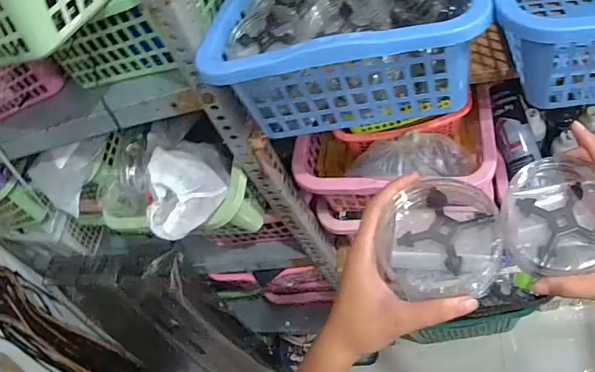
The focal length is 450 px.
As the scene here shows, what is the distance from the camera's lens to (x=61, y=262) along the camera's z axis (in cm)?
105.7

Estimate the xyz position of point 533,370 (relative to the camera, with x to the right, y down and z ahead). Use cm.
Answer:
(67.4, 58.5, 116.4)

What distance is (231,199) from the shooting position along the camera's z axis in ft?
2.203

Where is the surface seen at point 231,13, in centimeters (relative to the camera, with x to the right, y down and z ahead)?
(-9.1, -20.4, 52.6)

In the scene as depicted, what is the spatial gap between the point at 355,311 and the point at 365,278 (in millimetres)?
26

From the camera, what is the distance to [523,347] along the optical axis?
121.6cm

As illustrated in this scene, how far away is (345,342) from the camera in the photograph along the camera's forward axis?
0.320m

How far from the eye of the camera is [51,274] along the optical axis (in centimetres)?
107.9

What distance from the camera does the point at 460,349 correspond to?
1293 mm

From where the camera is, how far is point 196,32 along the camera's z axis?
491 mm

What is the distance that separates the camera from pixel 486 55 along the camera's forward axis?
0.525 meters

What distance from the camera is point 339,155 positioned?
77.7 cm

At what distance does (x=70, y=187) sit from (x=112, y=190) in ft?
0.268

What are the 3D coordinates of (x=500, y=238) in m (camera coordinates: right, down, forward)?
(0.140, 0.039, 0.293)
